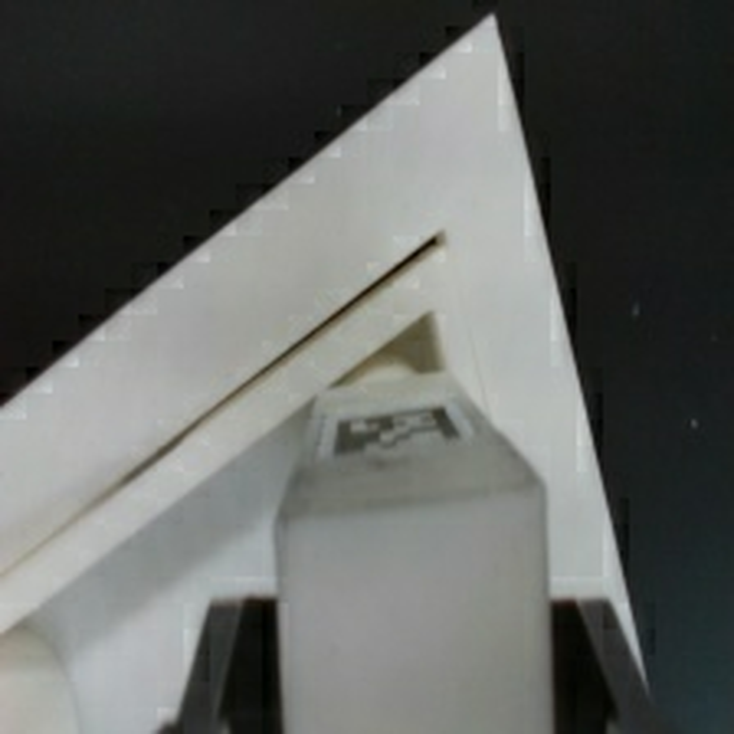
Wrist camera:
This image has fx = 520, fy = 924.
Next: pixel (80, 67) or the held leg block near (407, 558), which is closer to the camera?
The held leg block near (407, 558)
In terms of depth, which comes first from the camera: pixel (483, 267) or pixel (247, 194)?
Pixel (483, 267)
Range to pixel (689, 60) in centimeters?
14.4 centimeters
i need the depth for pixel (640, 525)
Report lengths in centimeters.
15.2 centimeters
